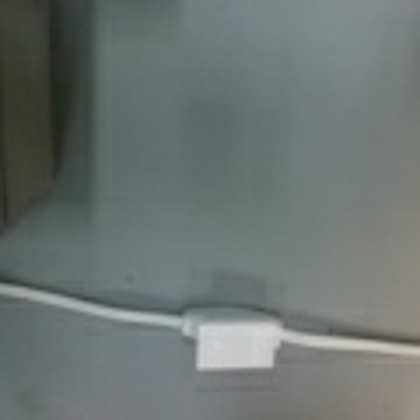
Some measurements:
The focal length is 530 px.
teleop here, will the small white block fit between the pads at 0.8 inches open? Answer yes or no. No
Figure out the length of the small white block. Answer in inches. About 1.9 inches
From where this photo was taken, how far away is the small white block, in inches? About 11.7 inches
